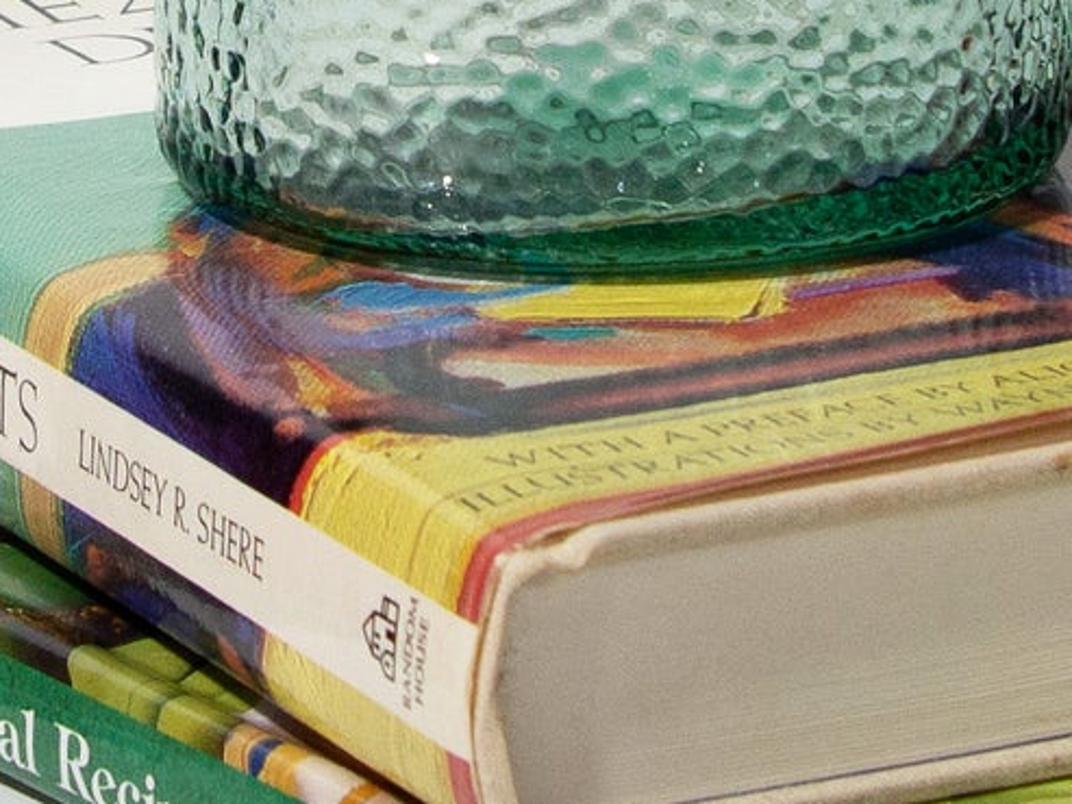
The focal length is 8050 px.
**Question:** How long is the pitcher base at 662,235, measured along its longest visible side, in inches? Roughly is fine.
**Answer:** 4 in

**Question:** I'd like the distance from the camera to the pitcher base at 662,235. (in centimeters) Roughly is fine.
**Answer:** 87 cm

